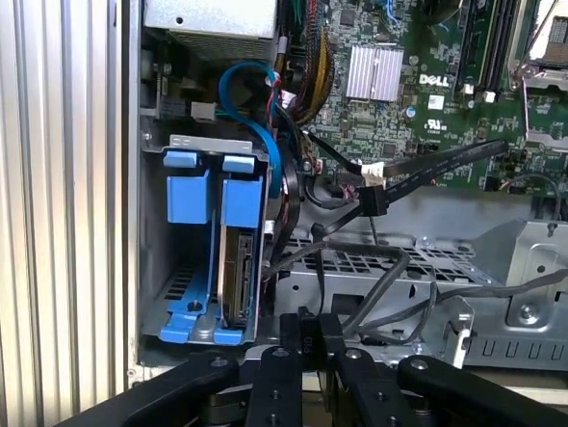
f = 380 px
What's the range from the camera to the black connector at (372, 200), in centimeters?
Roughly 17.3 cm.
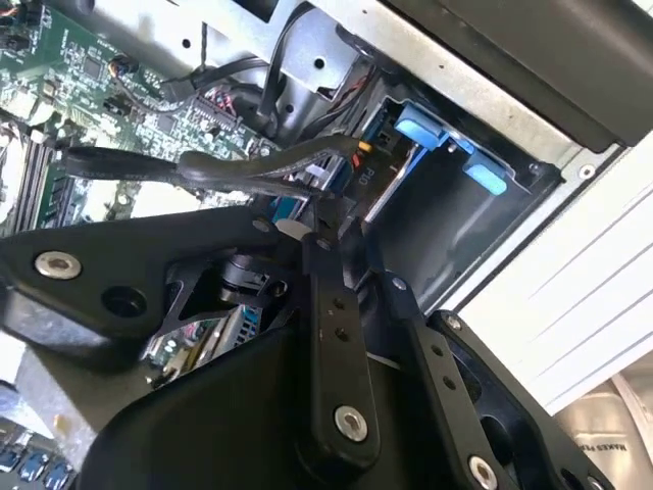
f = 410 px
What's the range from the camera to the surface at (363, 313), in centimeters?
Roughly 11.7 cm.
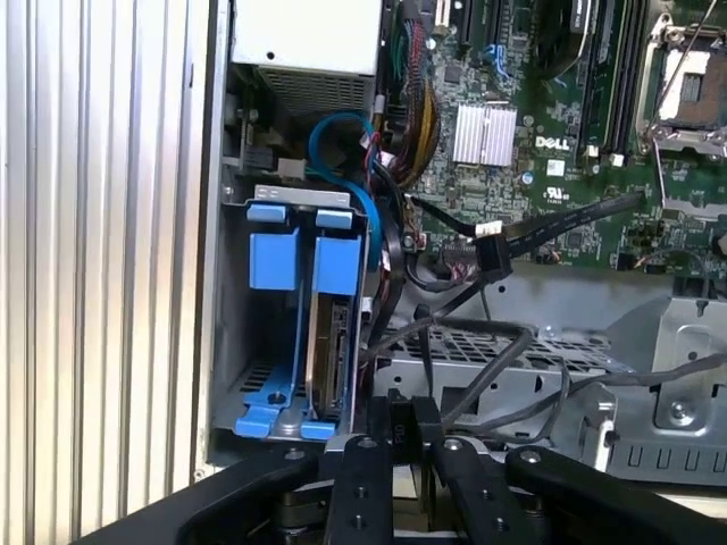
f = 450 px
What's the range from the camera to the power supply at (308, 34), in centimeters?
Roughly 18.9 cm.
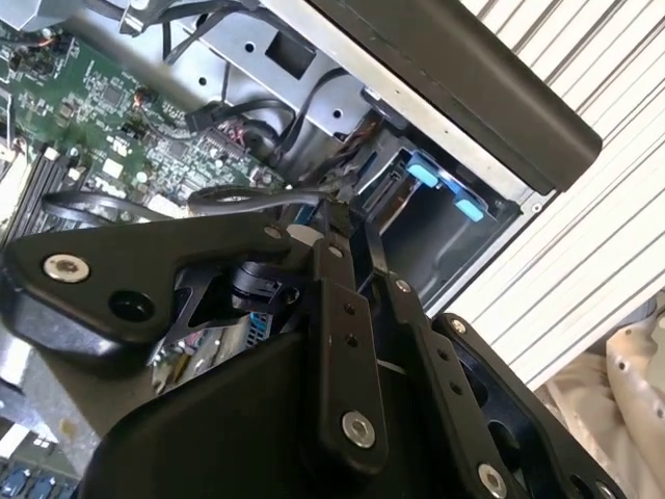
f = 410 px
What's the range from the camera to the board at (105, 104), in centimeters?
Roughly 31.2 cm.
